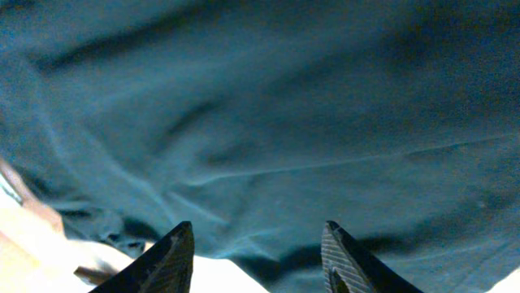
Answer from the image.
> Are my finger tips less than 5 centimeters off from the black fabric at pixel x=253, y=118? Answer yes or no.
No
